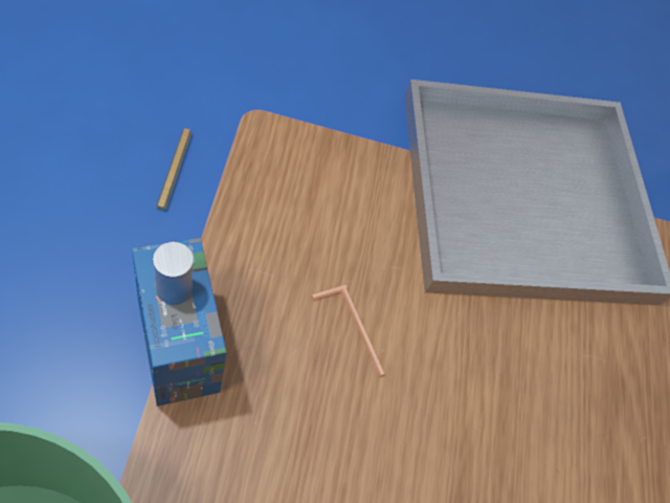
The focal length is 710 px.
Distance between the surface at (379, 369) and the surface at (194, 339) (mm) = 144 mm
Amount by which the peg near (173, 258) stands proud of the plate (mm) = 37 mm
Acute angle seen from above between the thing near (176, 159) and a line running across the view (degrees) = 81°
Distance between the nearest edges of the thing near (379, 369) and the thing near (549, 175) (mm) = 56 mm
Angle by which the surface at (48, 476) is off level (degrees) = 80°
